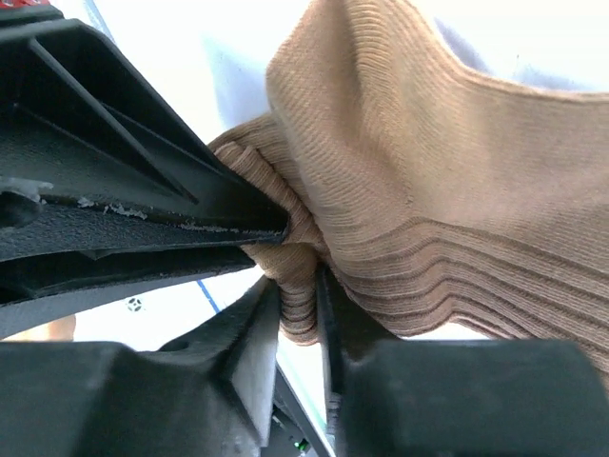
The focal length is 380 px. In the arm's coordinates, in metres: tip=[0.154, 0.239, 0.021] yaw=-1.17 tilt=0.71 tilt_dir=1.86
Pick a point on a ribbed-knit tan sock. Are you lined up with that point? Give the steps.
Ribbed-knit tan sock: at (447, 186)
Where the gripper would land if it went straight down: (321, 253)
Gap right in the picture: about 0.043 m
Gap up in the picture: about 0.062 m
Picture right, in the arm's axes = (cos(yaw), sin(yaw)) = (cos(-1.17), sin(-1.17)) = (0.390, -0.921)
Picture up, in the arm's axes = (-sin(yaw), cos(yaw)) = (0.921, 0.390)
Move = gap right * picture right + gap up * picture up = 0.043 * (0.390, -0.921) + 0.062 * (0.921, 0.390) = (0.074, -0.015) m
Goal = tip + move = (0.154, 0.239) + (0.074, -0.015) = (0.228, 0.224) m
Distance to move = sqrt(0.074^2 + (-0.015)^2) = 0.076 m
Lined up (within 0.02 m)? 0.076 >= 0.02, so no
